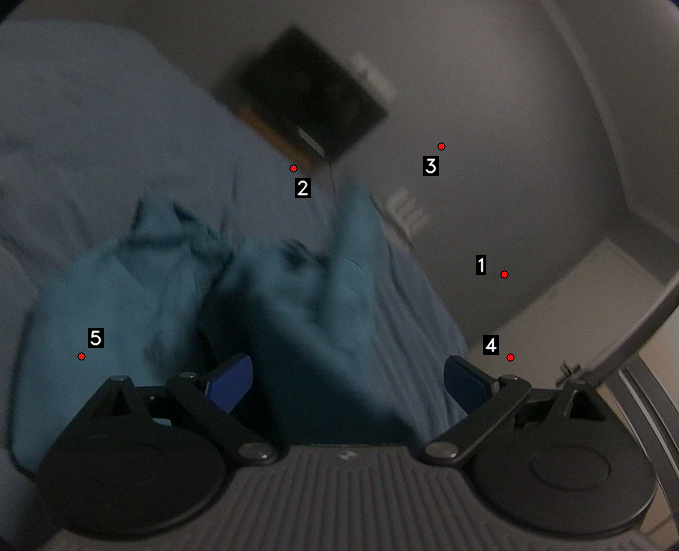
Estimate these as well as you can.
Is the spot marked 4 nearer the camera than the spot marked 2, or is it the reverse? the spot marked 2
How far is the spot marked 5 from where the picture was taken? 0.5 feet
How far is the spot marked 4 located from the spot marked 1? 2.7 feet
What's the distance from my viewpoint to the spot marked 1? 8.3 feet
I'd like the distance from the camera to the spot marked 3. 6.2 feet
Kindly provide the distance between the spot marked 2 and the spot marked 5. 2.8 feet
